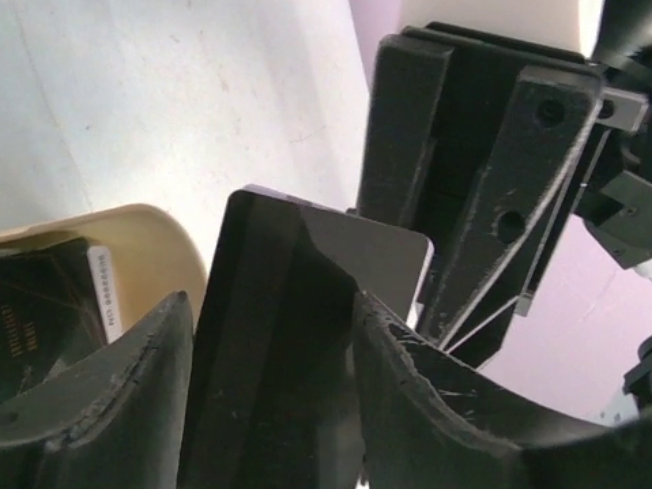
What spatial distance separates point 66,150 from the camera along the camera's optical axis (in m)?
0.214

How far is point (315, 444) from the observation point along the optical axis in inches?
5.67

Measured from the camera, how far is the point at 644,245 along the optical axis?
274 mm

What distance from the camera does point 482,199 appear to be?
171mm

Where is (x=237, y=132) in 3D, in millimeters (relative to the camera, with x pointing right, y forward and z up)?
(-57, 371, 72)

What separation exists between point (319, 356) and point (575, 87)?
0.098 metres

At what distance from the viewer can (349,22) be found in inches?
31.38

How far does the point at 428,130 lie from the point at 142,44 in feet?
0.557

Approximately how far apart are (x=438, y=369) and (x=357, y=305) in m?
0.040

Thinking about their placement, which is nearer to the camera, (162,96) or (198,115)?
(162,96)

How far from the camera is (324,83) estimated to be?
24.01 inches

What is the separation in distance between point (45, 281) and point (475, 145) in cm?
13.7

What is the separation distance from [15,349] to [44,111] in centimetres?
9.6

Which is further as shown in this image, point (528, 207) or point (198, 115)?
point (198, 115)

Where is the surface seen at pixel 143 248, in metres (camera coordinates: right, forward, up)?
(-0.066, 0.206, -0.001)

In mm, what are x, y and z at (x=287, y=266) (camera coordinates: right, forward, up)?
(-10, 143, -5)

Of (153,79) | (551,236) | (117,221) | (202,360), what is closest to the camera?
(202,360)

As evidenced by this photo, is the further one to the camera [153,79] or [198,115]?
[198,115]

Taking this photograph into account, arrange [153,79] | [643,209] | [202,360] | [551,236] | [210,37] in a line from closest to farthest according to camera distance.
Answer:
[202,360] → [551,236] → [643,209] → [153,79] → [210,37]

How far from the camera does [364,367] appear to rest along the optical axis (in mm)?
116

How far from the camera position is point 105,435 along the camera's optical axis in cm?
6.5

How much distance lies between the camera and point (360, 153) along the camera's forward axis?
2.367 ft

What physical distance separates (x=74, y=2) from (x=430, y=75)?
0.157 meters
